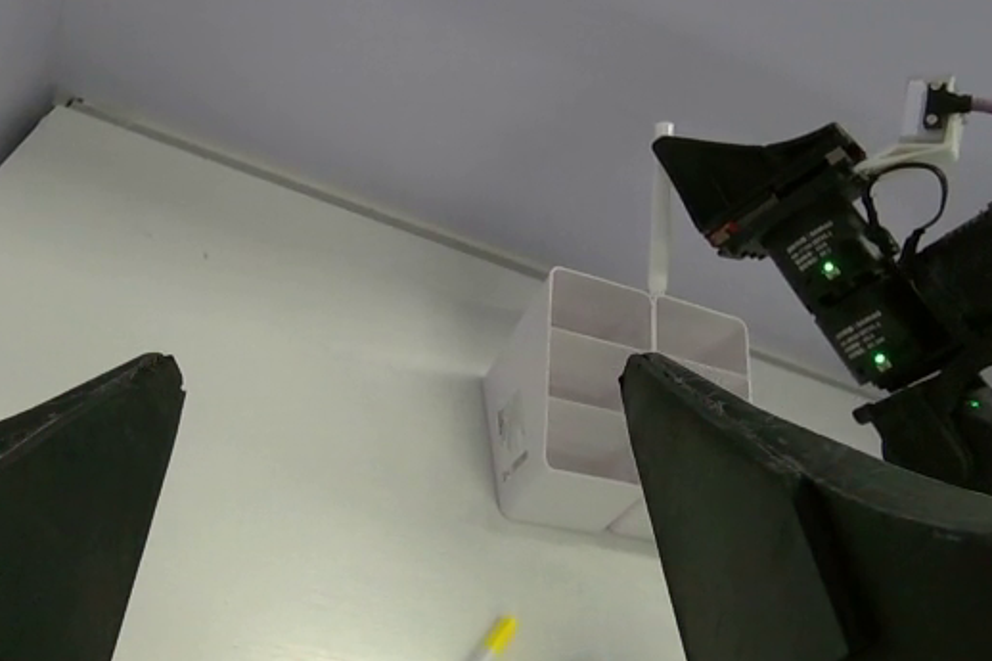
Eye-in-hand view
How much more forward travel do the fingers need to be level with the yellow cap in mm? Roughly is fine.
=> About 50 mm
Lateral offset, tool tip to the yellow cap in mm? Roughly is fine.
=> Right by 55 mm
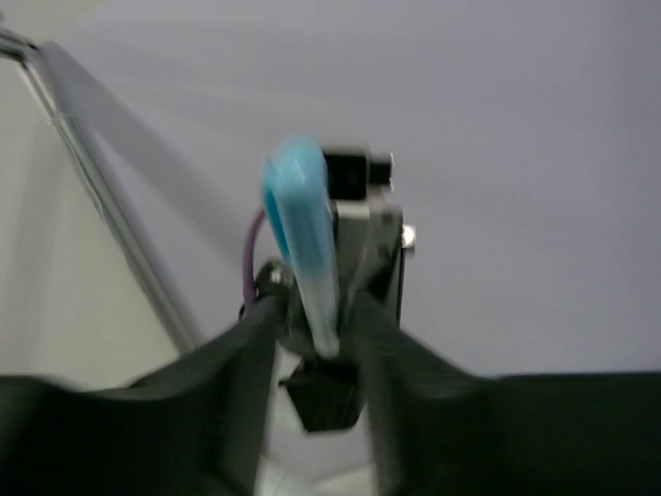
How much more forward travel do the fingers need to be level with the blue marker in mm? Roughly is fine.
=> About 9 mm
Lateral offset, tool tip to the blue marker in mm? Roughly is fine.
=> Left by 5 mm
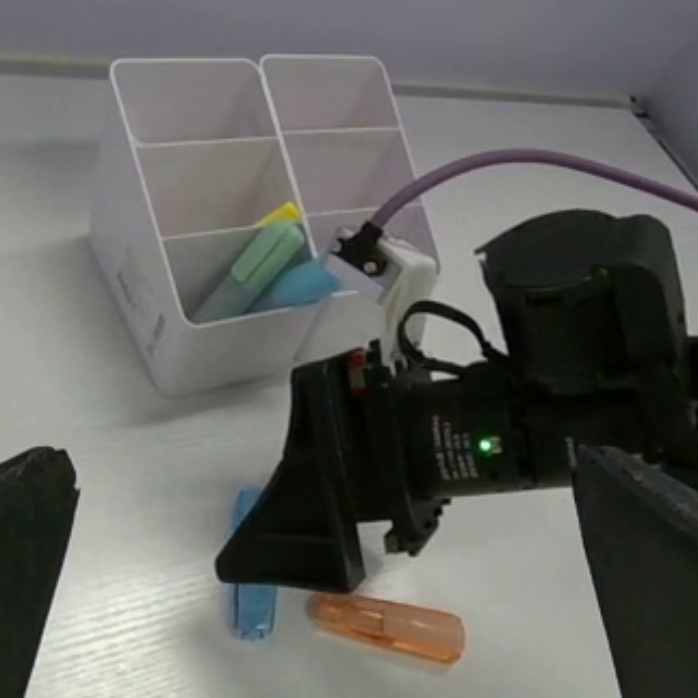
How much more forward travel do the fingers need to be level with the short translucent blue marker at pixel (250,605) in mm? Roughly is fine.
=> About 99 mm
Lateral offset, tool tip to the short translucent blue marker at pixel (250,605) in mm? Roughly is fine.
=> Left by 48 mm
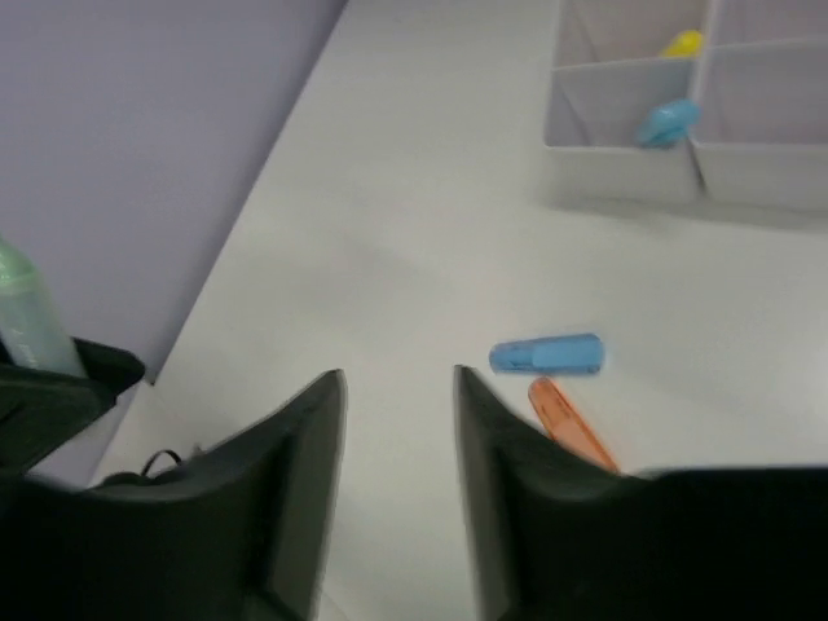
How much more forward travel do the fingers need to be level with the white plastic six-compartment organizer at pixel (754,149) in mm? Roughly is fine.
=> About 158 mm
Lateral offset, tool tip to the white plastic six-compartment organizer in mm? Roughly is fine.
=> Right by 186 mm
